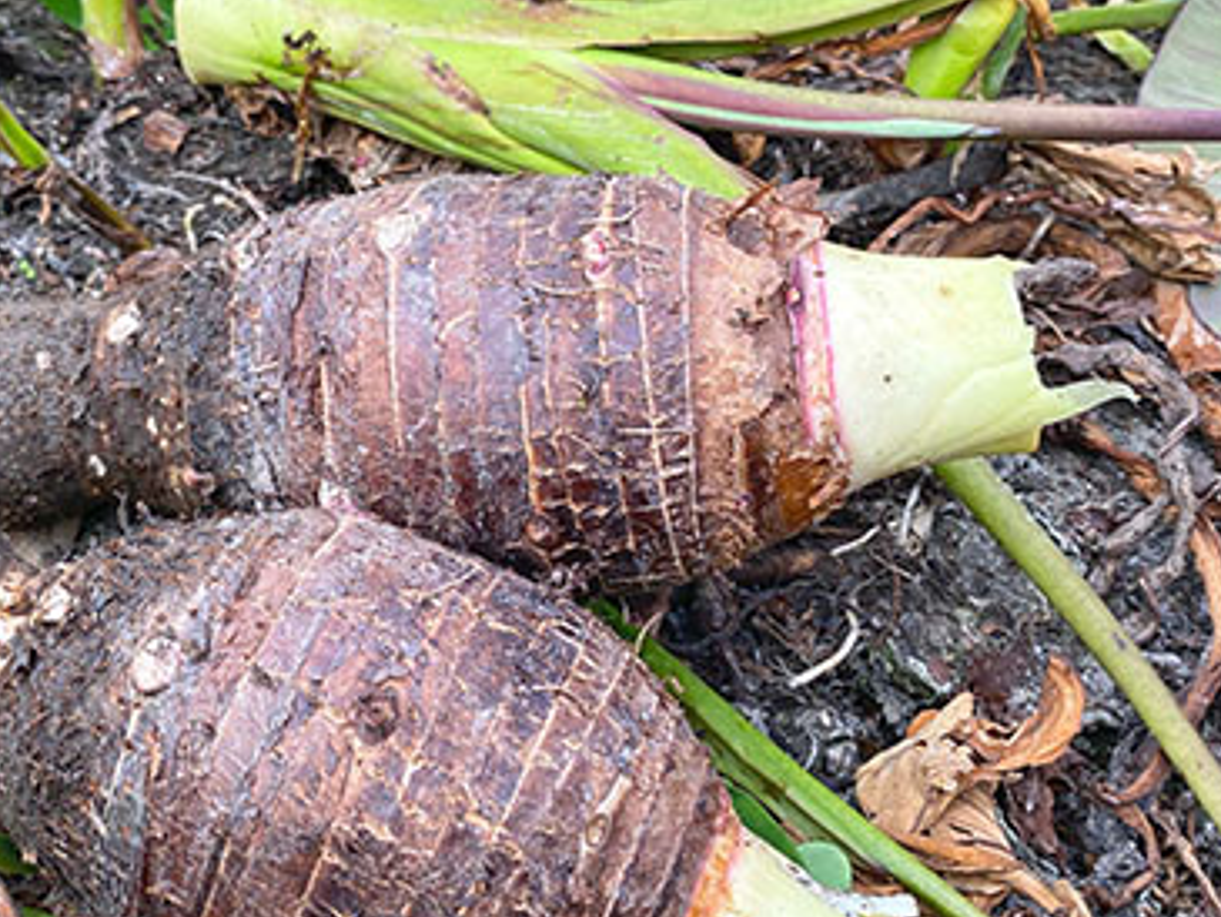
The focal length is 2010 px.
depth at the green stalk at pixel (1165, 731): 47.1 cm
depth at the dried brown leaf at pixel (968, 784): 47.6 cm
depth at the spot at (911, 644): 52.1 cm
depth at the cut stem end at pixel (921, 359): 45.4 cm
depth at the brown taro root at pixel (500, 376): 45.3 cm
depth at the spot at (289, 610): 41.8 cm
